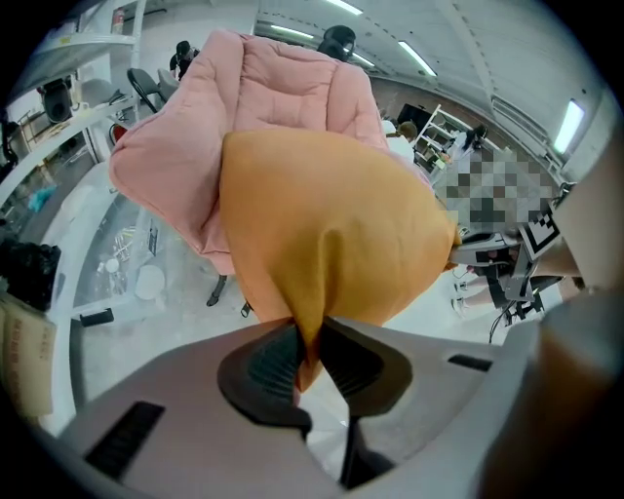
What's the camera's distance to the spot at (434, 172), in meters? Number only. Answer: 1.814
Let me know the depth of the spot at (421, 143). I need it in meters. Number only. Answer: 2.842
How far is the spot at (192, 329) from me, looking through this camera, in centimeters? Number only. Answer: 44.3
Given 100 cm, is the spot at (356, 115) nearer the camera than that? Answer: yes
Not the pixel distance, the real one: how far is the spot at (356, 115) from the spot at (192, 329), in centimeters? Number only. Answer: 103.8
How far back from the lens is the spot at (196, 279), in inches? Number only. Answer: 22.2
